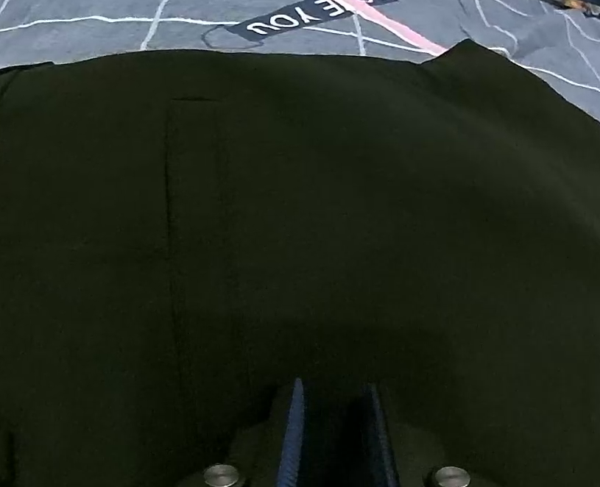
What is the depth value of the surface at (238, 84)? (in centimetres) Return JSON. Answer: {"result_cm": 16.2}
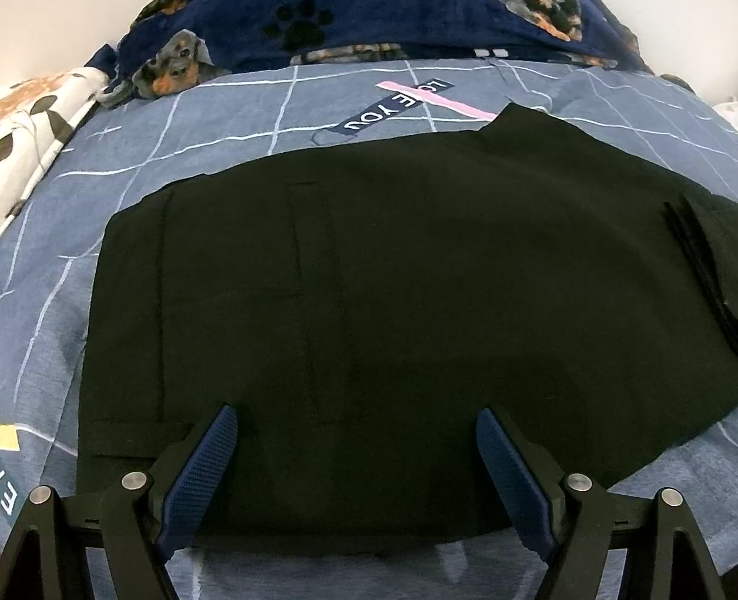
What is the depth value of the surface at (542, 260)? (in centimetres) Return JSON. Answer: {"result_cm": 15.4}
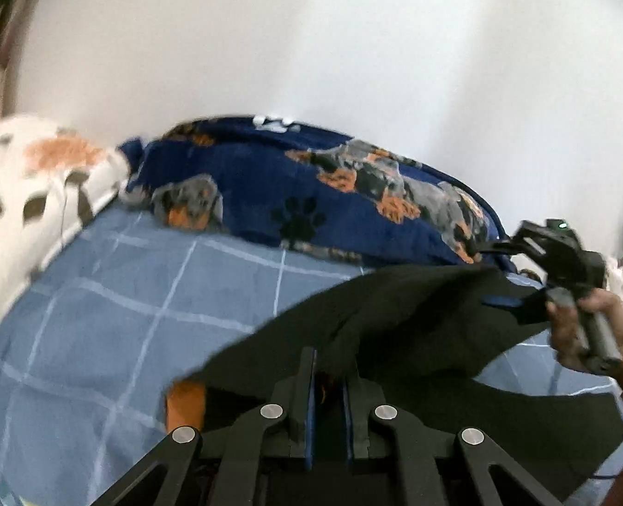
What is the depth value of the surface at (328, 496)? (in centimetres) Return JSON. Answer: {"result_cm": 14.0}
